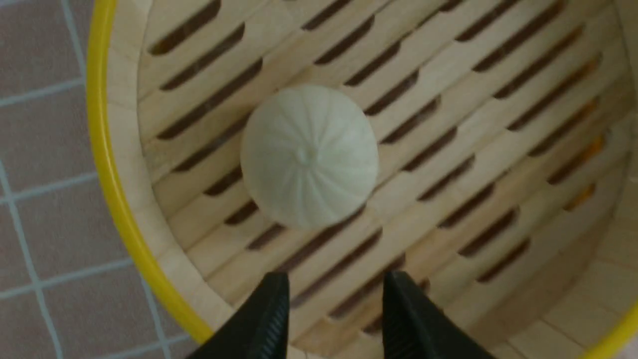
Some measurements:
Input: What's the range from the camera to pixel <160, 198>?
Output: Approximately 18.0 centimetres.
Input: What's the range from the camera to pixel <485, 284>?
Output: It's roughly 19.1 centimetres from the lens.
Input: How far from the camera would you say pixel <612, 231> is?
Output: Looks like 18.5 centimetres.
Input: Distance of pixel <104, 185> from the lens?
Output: That's 14.3 centimetres.
